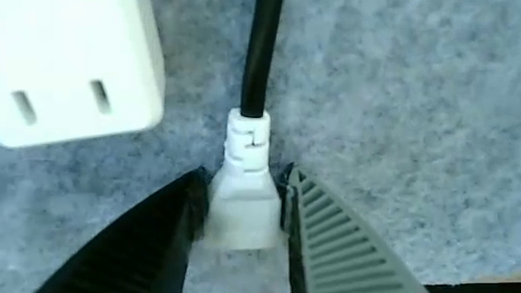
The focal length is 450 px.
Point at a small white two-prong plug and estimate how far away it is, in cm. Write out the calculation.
Pixel: (243, 212)
Endpoints: (213, 177), (274, 183)
Span in the image = √((274 − 213)² + (183 − 177)²) = 61 px
Real span ≈ 1.5 cm
Depth = focal length × real span / span in the image = 450 × 1.5 / 61 = 11.1 cm
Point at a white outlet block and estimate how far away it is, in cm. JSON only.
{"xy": [41, 2], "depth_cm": 6.2}
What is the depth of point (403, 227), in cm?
14.5
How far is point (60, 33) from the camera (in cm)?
6.5
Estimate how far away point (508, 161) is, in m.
0.130
